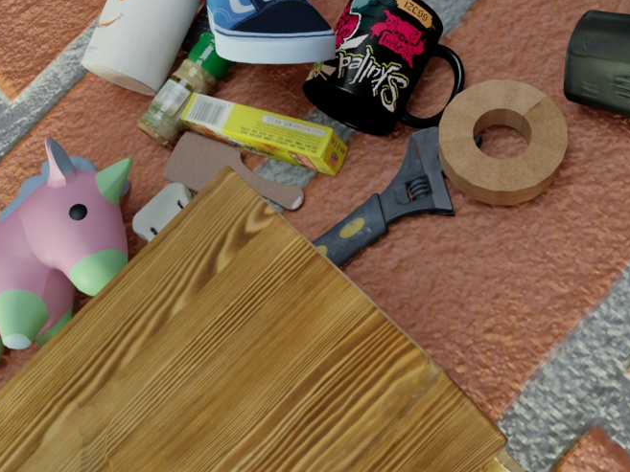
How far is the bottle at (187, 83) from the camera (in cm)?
81.7
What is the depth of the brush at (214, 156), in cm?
77.0
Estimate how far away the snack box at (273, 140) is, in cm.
76.3
